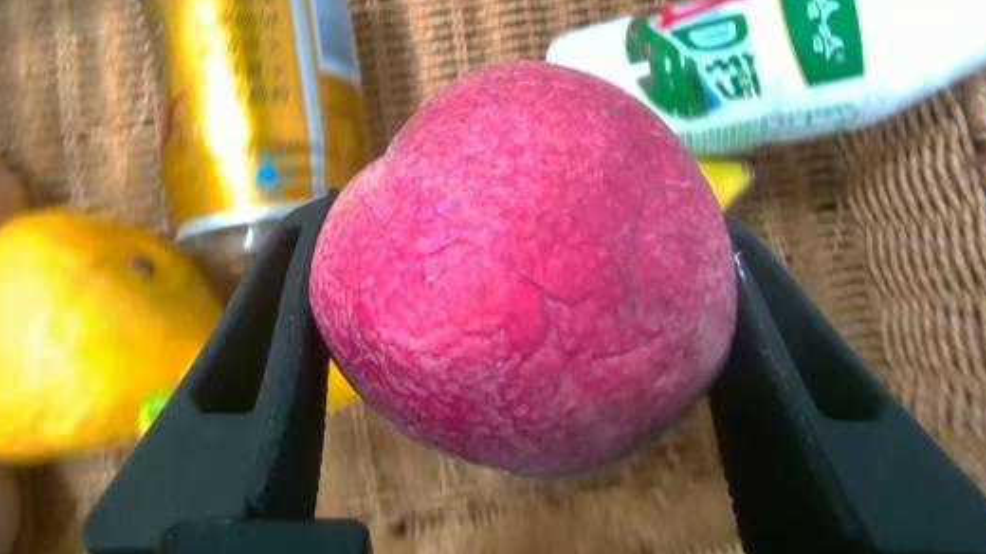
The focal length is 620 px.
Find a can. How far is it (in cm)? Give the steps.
Position in the image: (251, 65)
Edge pixels: (159, 74), (355, 48)
Span in the image = √((355 − 159)² + (74 − 48)²) = 198 px
Actual span ≈ 5.6 cm
Depth = focal length × actual span / span in the image = 620 × 5.6 / 198 = 17.5 cm
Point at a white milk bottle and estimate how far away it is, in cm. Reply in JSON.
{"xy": [810, 44], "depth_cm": 17.7}
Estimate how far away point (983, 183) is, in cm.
19.6
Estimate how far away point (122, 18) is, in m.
0.233
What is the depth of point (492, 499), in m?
0.222
